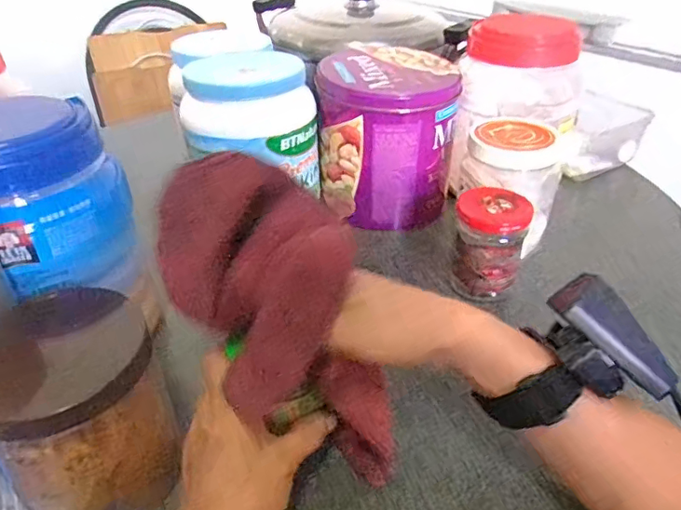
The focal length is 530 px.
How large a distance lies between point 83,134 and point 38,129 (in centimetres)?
2.8

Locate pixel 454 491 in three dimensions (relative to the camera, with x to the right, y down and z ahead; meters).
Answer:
(0.074, 0.155, 0.345)

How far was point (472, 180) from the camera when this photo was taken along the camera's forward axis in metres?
0.516

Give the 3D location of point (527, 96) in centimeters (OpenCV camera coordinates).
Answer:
(19.6, -16.6, 55.4)

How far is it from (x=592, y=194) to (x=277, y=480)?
1.767 feet

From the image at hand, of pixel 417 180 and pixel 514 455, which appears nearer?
pixel 514 455

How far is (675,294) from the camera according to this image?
521mm

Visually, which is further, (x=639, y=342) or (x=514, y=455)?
(x=514, y=455)

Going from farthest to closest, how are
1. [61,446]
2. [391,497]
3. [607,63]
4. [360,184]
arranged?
[607,63], [360,184], [391,497], [61,446]

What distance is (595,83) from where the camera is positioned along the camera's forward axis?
1.153 metres

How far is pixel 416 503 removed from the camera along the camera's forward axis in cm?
33.8

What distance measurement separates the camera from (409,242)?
0.599 meters

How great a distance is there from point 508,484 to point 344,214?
329 millimetres

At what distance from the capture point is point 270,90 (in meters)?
0.531

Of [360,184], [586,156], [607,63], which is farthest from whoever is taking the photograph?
[607,63]

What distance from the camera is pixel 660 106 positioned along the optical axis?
1.064 m

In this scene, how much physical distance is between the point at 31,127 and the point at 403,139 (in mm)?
324

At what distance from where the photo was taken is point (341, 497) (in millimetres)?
341

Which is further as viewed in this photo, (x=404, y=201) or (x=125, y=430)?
(x=404, y=201)

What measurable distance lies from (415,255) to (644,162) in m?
0.819

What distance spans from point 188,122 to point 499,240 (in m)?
0.328

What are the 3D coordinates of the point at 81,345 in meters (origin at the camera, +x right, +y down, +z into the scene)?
(-0.189, 0.066, 0.387)

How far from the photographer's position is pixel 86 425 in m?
0.283
